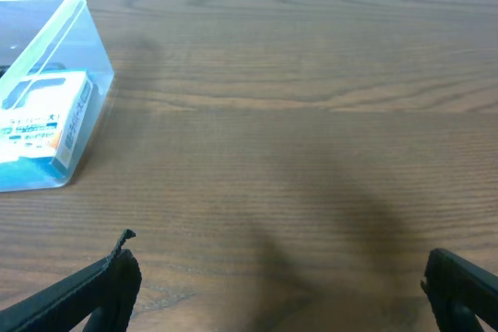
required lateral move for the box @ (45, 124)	left
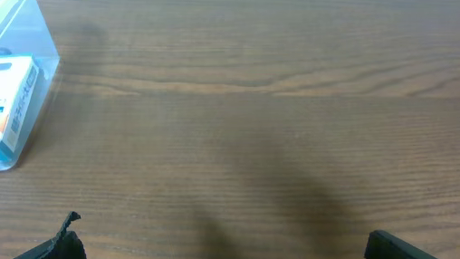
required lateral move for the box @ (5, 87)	left
